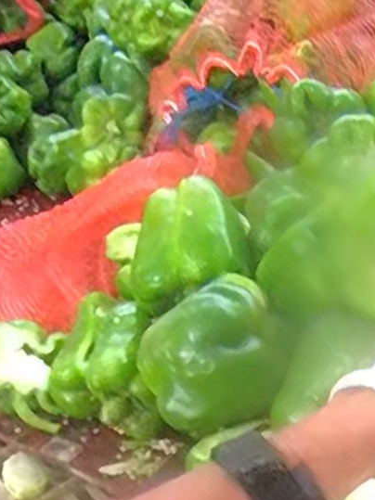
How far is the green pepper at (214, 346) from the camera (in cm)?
49.9
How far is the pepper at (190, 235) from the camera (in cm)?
57.3
